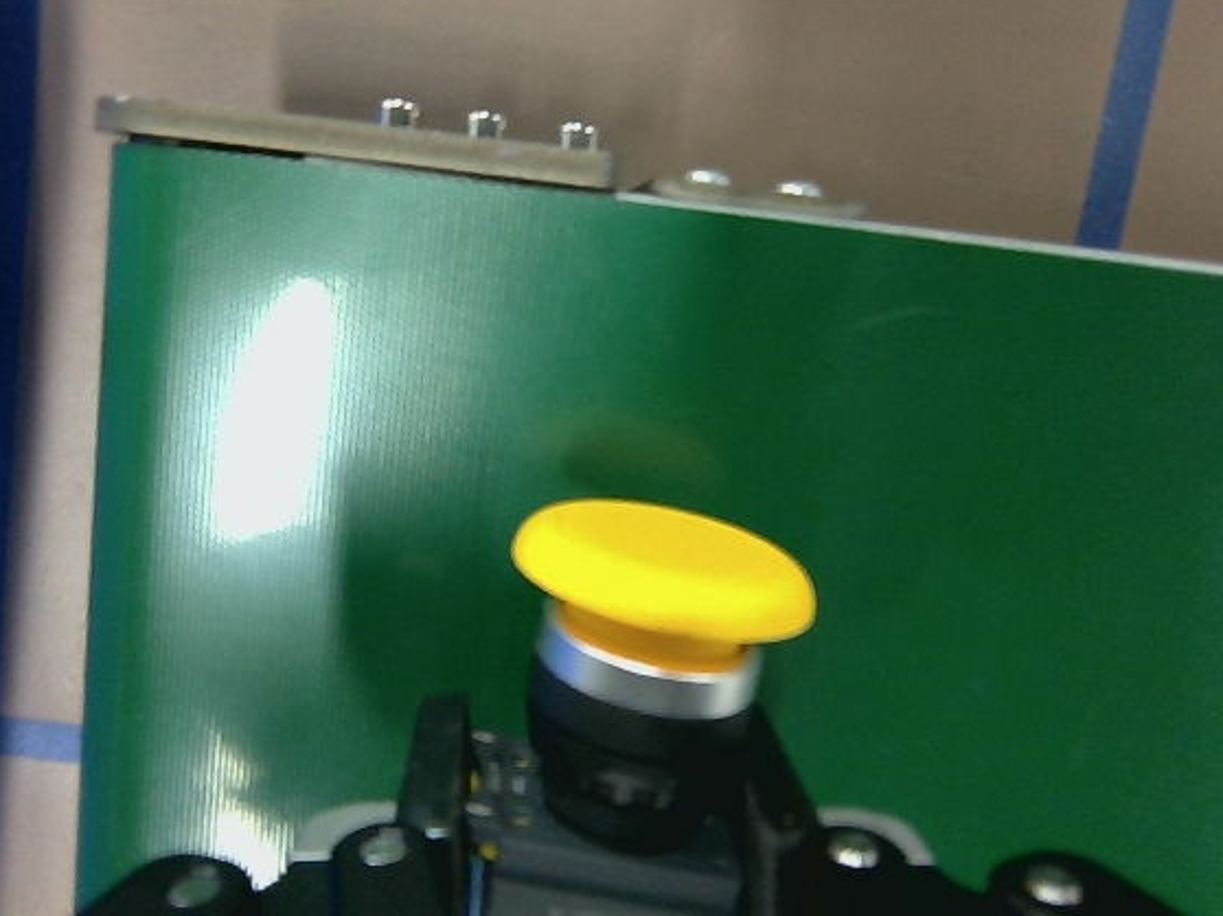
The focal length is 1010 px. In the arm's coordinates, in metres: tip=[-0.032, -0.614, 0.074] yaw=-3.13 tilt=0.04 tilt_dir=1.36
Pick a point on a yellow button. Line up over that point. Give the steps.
Yellow button: pixel (680, 586)
Spot straight below the gripper: (605, 757)
Offset right in the picture ≈ 0.009 m
Offset up in the picture ≈ 0.033 m
Picture right, in the arm's axes = (cos(yaw), sin(yaw)) = (cos(-3.13), sin(-3.13)) = (-1.000, -0.012)
Picture up, in the arm's axes = (-sin(yaw), cos(yaw)) = (0.012, -1.000)
Move = offset right × picture right + offset up × picture up = 0.009 × (-1.000, -0.012) + 0.033 × (0.012, -1.000) = (-0.009, -0.033) m
Target = tip + move = (-0.032, -0.614) + (-0.009, -0.033) = (-0.041, -0.647) m
Distance to move = √((-0.009)² + (-0.033)²) = 0.034 m
Lined up already (within 0.02 m)? 0.034 ≥ 0.02, so no
